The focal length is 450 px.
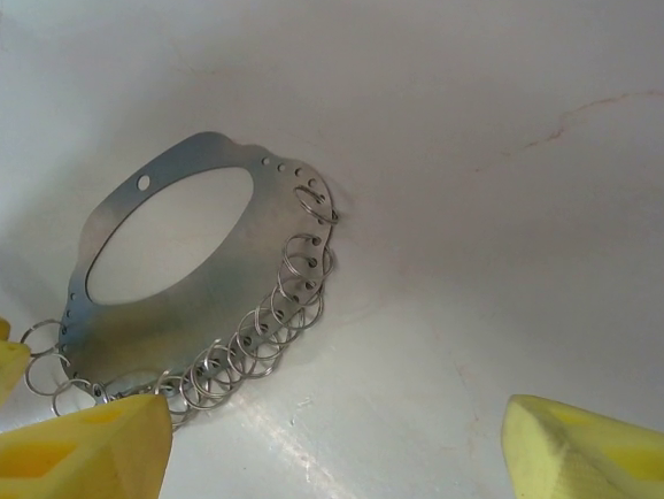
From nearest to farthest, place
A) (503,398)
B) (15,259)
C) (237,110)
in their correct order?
1. (503,398)
2. (237,110)
3. (15,259)

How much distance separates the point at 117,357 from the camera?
228 millimetres

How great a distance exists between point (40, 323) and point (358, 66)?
0.721 feet

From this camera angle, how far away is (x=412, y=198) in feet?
0.61

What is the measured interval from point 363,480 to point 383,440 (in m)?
0.02

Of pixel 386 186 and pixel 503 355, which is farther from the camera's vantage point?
pixel 386 186

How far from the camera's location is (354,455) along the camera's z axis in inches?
7.01

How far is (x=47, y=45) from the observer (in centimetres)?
28.6

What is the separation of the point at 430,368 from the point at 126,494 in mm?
121

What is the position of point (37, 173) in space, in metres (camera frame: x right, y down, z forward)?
(-0.179, -0.046, 0.272)

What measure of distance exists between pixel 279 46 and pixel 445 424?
7.33 inches

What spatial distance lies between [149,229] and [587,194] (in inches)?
7.87

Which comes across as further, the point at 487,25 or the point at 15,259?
the point at 15,259

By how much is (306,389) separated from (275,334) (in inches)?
1.08

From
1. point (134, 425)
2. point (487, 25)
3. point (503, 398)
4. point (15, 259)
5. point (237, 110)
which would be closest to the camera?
point (134, 425)

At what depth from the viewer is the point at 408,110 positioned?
19.2 cm

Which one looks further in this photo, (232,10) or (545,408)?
(232,10)

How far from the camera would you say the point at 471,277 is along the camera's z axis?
0.17 meters

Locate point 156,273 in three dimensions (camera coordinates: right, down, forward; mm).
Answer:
(-88, 12, 227)

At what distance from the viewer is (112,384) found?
0.23 meters

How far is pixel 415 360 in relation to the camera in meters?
0.17

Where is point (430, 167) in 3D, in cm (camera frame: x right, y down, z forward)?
(4.0, -3.4, 18.5)

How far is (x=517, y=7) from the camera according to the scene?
18.2 centimetres
